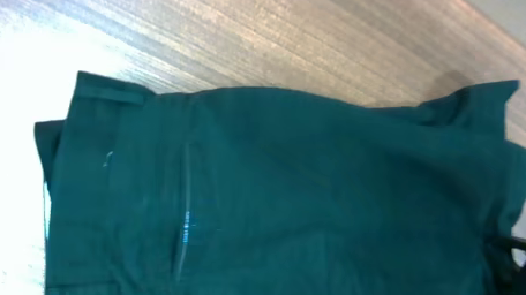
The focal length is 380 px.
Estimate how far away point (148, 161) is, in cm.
32.4
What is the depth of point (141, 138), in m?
0.326
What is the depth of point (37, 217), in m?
0.312
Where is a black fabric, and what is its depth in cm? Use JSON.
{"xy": [278, 216], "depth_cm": 35.6}
